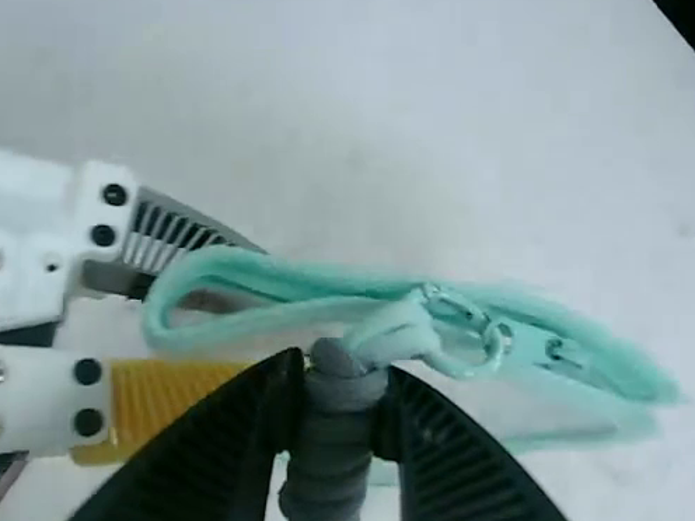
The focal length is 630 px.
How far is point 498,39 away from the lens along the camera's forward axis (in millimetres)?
426

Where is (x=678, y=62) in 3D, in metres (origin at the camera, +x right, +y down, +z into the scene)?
(0.235, -0.140, 0.449)

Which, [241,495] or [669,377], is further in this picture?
[669,377]

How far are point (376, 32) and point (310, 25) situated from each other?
0.140 ft

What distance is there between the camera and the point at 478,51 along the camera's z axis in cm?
42.0

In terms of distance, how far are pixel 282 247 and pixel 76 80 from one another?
15.0 centimetres

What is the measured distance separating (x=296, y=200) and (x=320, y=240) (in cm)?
2.7

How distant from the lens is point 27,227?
154mm

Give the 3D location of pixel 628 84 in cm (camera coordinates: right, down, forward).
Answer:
(19.3, -12.1, 43.5)

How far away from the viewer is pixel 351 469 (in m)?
0.127

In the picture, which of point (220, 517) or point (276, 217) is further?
point (276, 217)

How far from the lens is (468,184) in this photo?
15.32 inches

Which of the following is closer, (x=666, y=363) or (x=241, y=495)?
(x=241, y=495)

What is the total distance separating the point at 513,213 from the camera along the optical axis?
389 mm

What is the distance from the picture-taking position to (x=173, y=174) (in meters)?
0.355

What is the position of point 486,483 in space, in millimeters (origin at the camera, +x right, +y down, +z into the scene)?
(21, 33, 93)

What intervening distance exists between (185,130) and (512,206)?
20.0cm

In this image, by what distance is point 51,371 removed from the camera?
0.483 ft

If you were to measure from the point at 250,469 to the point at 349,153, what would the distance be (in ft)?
0.976

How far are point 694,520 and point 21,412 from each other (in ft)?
1.179

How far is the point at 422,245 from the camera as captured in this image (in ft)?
1.217
